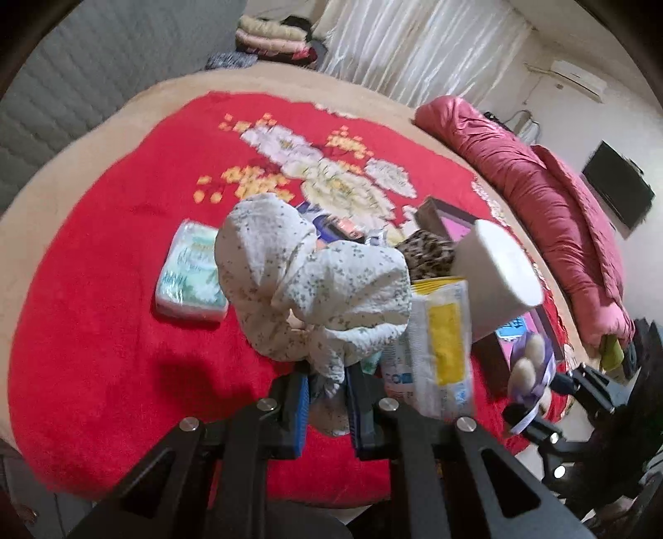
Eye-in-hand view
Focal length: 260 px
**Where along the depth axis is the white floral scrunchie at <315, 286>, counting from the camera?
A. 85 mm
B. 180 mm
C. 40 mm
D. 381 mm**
A

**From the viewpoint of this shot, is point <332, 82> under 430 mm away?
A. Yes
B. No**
B

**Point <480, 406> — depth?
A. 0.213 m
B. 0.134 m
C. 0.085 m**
A

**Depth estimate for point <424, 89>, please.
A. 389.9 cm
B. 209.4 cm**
B

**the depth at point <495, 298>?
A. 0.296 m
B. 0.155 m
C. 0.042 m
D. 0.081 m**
B

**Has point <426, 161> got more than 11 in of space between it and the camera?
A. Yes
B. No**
A

